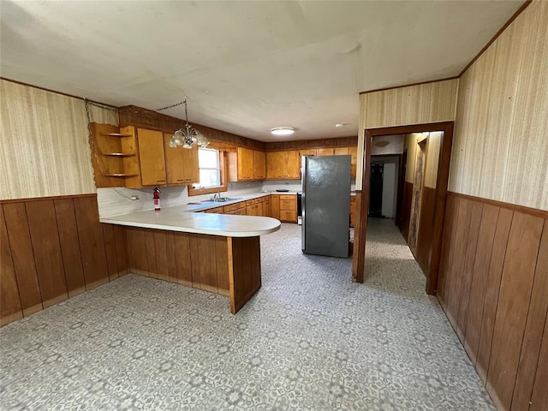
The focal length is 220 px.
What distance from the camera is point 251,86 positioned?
94.2 inches

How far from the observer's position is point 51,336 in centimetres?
205

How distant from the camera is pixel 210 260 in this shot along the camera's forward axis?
8.99 feet

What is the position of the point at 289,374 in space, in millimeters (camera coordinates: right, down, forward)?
(115, 1228, 1614)

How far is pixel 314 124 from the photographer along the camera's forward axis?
4.33m

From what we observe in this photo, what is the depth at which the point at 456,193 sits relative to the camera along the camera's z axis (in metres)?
2.18

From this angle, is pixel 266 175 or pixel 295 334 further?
pixel 266 175

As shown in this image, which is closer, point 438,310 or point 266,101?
point 438,310

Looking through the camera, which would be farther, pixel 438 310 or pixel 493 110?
pixel 438 310

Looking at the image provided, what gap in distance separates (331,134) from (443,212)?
11.7 feet

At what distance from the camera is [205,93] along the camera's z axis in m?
2.59

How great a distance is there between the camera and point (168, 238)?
2.97 meters

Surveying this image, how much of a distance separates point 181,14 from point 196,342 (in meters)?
2.41

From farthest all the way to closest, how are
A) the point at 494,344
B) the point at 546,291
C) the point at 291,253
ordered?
the point at 291,253 → the point at 494,344 → the point at 546,291

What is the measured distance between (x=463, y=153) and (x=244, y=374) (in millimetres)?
2676

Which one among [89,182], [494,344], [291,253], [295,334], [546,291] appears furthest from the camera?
[291,253]

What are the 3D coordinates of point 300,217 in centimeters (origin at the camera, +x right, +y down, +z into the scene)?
(72, 34, 610)

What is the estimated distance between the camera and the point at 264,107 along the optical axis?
316 centimetres

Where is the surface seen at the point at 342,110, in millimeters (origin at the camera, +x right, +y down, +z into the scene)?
(1056, -1450, 3406)

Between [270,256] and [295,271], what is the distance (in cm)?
77

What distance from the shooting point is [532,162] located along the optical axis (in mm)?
1226

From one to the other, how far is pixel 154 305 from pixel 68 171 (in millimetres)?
1880

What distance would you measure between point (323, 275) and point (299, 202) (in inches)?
125
